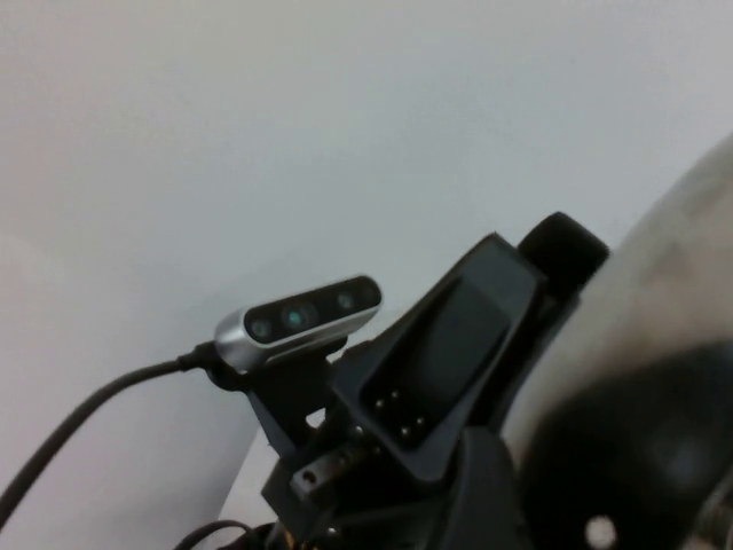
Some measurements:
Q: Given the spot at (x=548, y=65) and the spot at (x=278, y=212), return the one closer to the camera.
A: The spot at (x=548, y=65)
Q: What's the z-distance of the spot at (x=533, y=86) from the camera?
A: 51.6 cm
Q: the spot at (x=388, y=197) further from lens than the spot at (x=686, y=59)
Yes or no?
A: Yes
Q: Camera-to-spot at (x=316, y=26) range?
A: 54.9 cm
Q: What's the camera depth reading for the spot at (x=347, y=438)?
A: 20.3 cm
